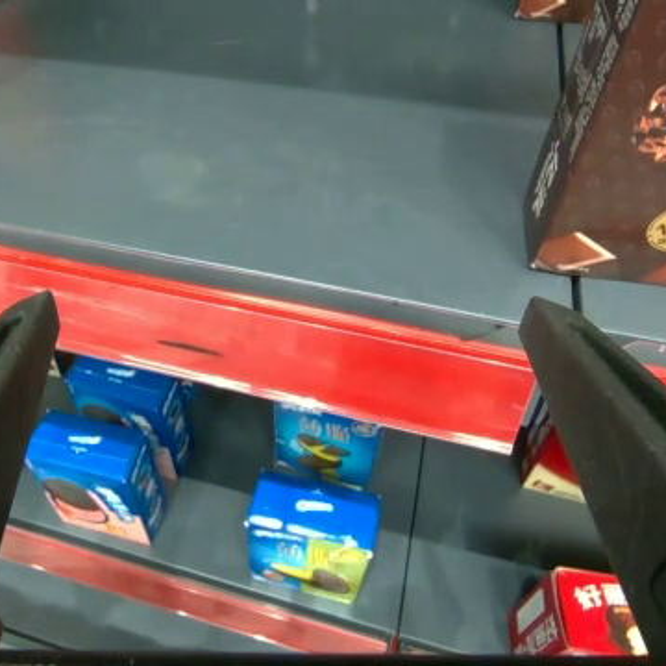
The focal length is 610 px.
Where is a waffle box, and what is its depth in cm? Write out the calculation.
Pixel: (313, 520)
Edges: (246, 520), (372, 551)
Span in the image = √((372 − 246)² + (551 − 520)²) = 130 px
True span ≈ 9.4 cm
Depth = focal length × true span ÷ span in the image = 610 × 9.4 ÷ 130 = 44.1 cm
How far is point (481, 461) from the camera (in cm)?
60.8
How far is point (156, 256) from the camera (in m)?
0.24
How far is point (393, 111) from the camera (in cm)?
30.1
